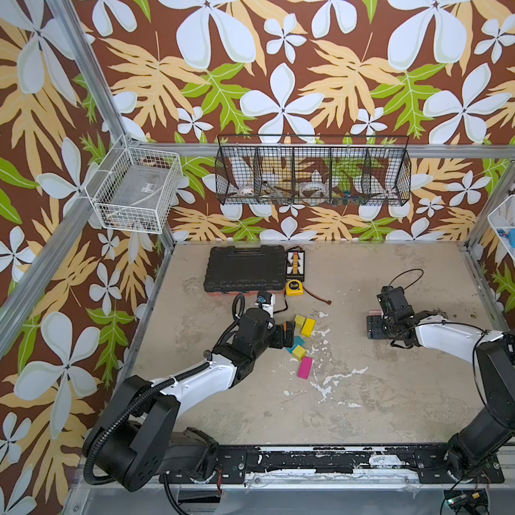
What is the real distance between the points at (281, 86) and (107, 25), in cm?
41.5
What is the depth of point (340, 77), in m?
0.807
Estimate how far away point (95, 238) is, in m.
0.836
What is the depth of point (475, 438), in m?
0.612
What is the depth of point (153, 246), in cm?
115.1
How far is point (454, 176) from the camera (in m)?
1.044
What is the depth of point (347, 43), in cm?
74.6
